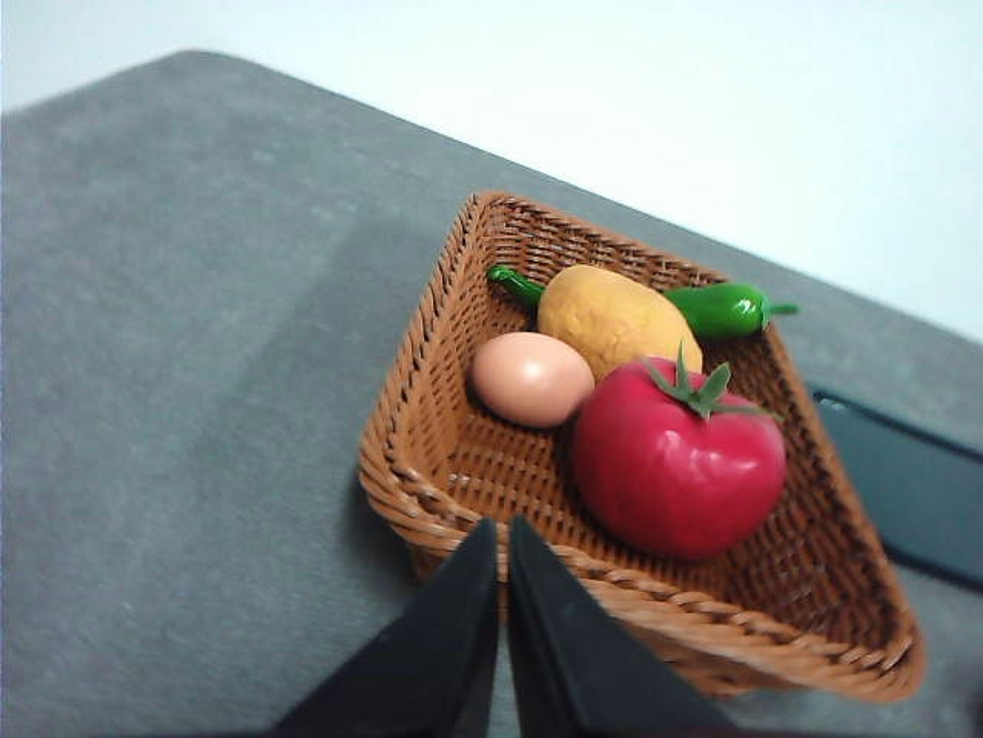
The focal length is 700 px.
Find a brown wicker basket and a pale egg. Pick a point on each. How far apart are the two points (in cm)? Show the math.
Brown wicker basket: pixel (444, 352), depth ≈ 29.3 cm
Pale egg: pixel (532, 378), depth ≈ 31.4 cm
Gap in the image plane ≈ 3.9 cm
Depth gap = 31.4 - 29.3 = 2.1 cm
Total distance = √(gap in the image plane² + depth gap²) = √(3.9² + 2.1²) = 4.4 cm
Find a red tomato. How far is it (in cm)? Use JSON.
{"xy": [679, 462], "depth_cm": 25.5}
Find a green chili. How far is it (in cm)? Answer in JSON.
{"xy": [719, 309], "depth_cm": 40.3}
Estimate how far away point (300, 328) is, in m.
0.355
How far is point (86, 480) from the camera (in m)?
0.240
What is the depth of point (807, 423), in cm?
33.4
